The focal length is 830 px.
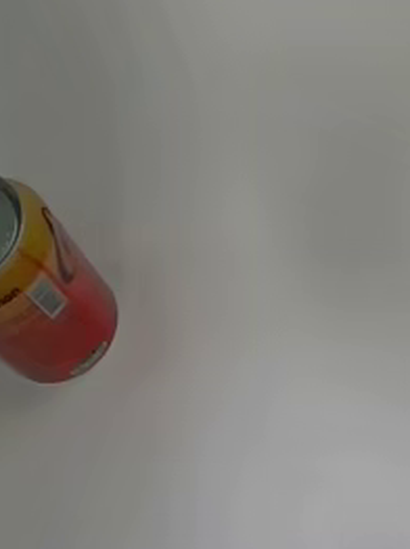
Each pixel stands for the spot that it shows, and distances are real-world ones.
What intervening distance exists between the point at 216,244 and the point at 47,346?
0.377 ft

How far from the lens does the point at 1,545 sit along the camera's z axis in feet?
1.369

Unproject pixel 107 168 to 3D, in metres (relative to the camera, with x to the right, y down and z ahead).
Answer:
(-0.058, -0.064, 0.494)

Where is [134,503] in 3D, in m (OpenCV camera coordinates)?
(-0.034, 0.112, 0.413)

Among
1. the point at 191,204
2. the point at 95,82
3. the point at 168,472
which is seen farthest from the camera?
the point at 95,82

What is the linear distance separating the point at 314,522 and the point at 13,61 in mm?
345

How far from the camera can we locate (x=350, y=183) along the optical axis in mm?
465

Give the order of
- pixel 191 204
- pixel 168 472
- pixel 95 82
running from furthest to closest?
pixel 95 82 → pixel 191 204 → pixel 168 472

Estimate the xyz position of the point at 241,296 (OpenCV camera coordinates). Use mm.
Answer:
(20, 11, 447)

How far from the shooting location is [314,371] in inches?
16.72

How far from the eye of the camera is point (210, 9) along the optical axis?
532 millimetres

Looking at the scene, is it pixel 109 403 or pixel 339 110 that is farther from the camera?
pixel 339 110

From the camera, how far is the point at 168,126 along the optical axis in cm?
50.0

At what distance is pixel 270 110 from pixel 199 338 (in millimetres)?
149

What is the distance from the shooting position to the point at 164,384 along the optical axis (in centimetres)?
43.5

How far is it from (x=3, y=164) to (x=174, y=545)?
0.817ft

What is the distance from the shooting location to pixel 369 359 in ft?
1.387

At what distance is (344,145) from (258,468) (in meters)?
0.190

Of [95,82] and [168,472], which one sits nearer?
[168,472]

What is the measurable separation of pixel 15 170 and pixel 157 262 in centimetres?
11.3

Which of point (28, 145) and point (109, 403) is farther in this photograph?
point (28, 145)

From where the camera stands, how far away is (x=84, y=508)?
1.368ft

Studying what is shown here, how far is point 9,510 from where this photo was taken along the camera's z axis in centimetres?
42.3
